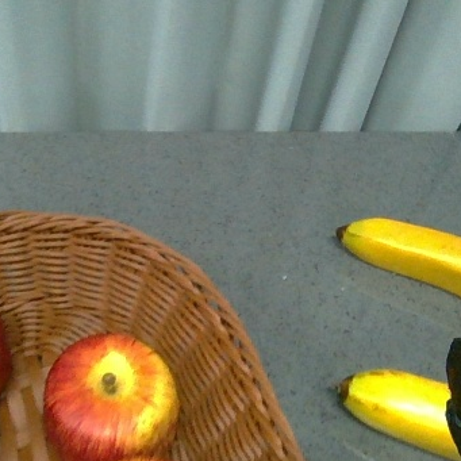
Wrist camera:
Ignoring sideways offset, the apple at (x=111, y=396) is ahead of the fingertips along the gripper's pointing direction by 4.1 in.
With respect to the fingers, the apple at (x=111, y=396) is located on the left.
